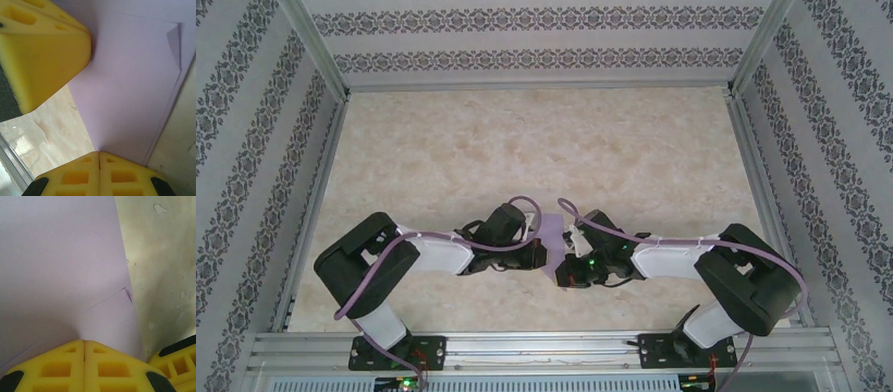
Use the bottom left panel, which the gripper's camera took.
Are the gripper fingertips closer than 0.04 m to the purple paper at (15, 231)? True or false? False.
